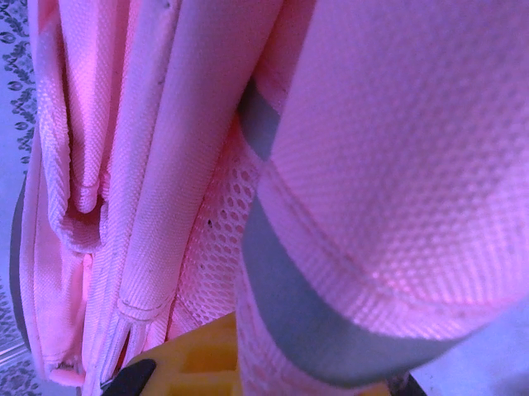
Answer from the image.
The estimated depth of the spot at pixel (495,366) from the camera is 17.0cm.
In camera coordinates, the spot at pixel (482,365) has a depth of 17.5cm.
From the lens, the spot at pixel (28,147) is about 46.9cm away.
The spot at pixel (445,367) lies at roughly 19.1cm from the camera.
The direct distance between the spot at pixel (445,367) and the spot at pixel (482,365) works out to 2.2cm.
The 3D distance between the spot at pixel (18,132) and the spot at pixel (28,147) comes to 2.9cm.
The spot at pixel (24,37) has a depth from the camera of 37.8cm.
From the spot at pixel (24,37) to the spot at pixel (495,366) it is 53.4cm.
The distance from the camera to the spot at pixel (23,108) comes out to 43.0cm.
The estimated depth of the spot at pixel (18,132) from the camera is 44.6cm.
